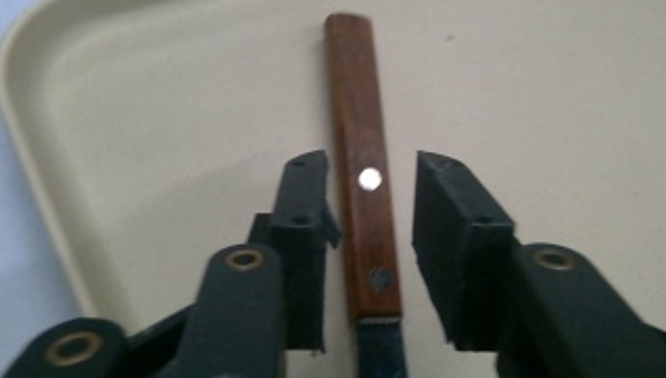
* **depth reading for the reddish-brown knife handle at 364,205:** 114 mm
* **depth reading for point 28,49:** 119 mm
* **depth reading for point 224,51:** 145 mm
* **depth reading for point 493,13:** 187 mm
